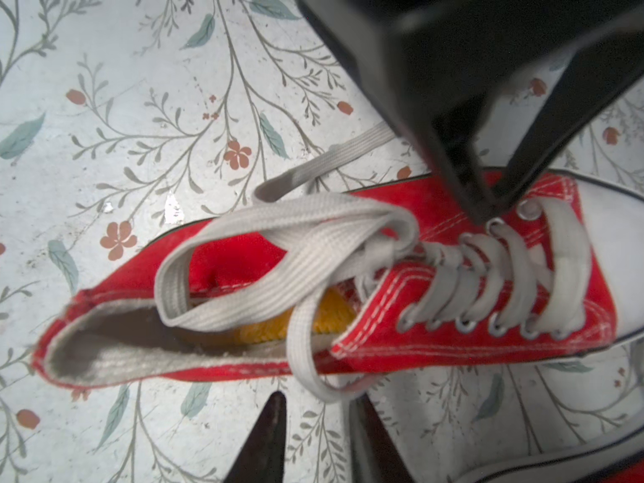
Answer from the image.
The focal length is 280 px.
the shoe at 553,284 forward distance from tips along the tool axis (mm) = 26
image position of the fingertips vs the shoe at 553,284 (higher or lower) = lower
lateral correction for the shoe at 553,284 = right
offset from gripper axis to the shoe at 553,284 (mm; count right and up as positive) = 85, 30
